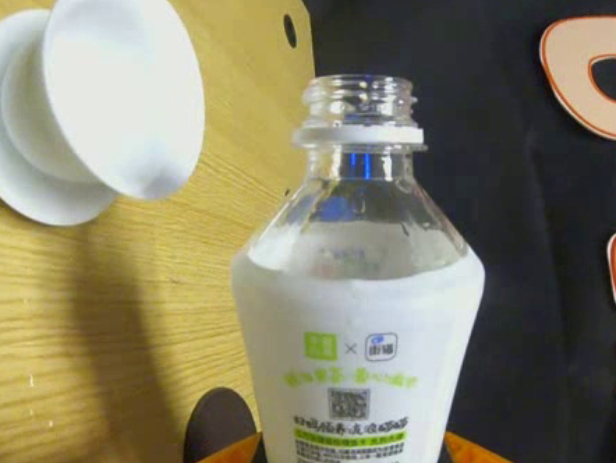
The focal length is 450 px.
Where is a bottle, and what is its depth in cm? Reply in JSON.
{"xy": [360, 275], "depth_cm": 8.5}
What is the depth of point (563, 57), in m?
0.597
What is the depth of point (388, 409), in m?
0.091
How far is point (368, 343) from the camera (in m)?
0.086
